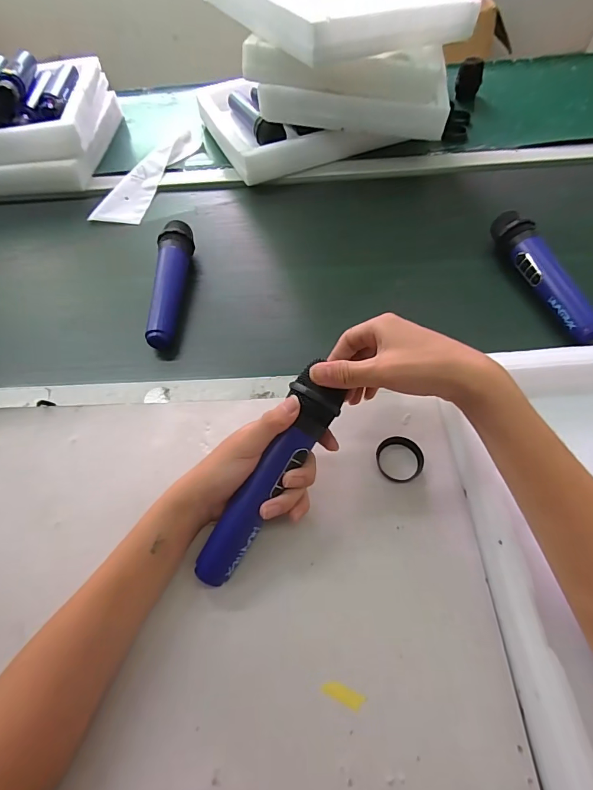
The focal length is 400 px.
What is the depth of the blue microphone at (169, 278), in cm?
51.8
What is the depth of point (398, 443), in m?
0.374
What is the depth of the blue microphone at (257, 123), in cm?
70.5
